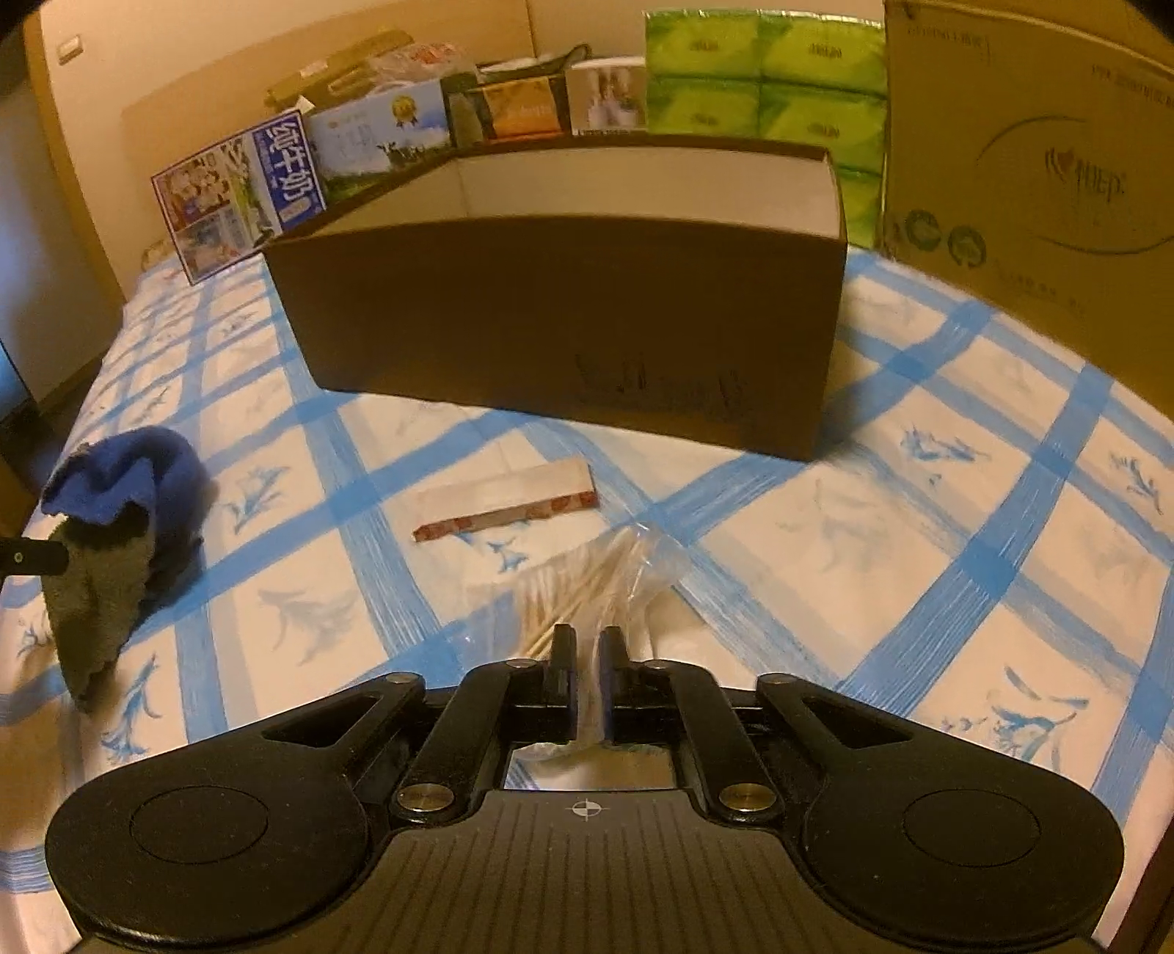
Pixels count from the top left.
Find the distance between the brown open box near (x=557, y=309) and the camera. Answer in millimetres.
around 249 millimetres

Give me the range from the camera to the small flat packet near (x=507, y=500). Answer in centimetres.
around 25.4 centimetres

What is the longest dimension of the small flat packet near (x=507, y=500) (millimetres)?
around 89 millimetres

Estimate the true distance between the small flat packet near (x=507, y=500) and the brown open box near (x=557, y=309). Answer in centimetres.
around 9.4 centimetres

